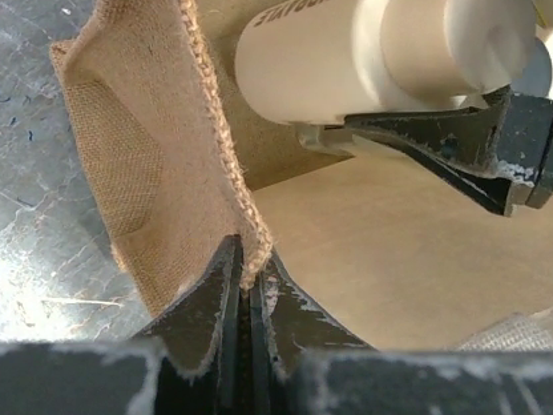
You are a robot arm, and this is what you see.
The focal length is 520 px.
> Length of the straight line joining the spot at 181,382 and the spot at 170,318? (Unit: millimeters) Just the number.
49
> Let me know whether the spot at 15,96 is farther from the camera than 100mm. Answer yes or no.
yes
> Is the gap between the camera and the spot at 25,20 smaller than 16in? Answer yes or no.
yes
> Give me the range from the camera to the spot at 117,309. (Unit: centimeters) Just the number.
35.2
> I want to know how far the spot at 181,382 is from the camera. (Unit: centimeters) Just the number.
3.9
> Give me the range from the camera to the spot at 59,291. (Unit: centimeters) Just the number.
33.6
